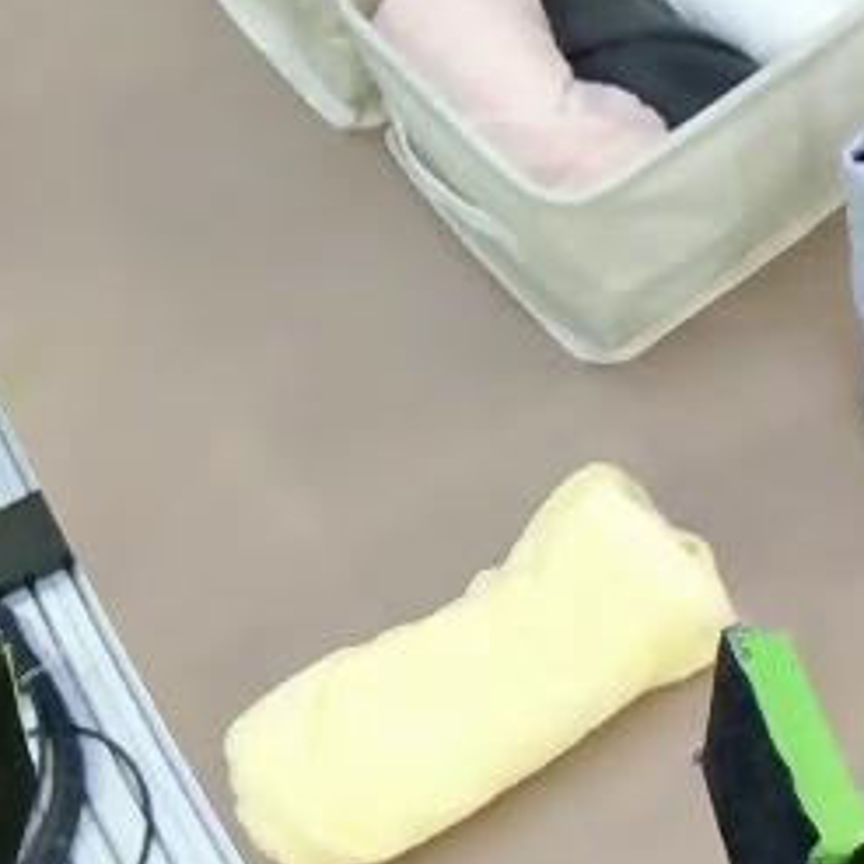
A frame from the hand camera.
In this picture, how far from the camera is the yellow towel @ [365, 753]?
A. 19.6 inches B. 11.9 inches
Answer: A.
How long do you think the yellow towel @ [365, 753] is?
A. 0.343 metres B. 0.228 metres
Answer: B.
